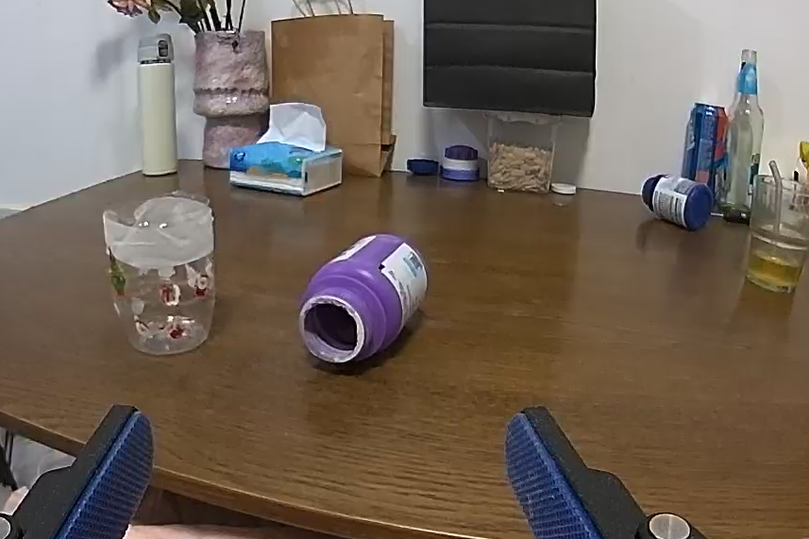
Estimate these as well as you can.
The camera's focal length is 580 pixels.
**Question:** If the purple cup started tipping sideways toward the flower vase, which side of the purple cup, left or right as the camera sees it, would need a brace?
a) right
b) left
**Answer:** b) left

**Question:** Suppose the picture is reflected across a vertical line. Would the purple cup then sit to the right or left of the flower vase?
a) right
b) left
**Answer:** b) left

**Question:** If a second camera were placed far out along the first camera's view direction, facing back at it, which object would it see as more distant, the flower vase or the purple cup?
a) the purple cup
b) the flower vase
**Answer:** a) the purple cup

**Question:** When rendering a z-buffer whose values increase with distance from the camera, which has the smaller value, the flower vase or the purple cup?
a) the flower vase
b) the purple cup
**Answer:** b) the purple cup

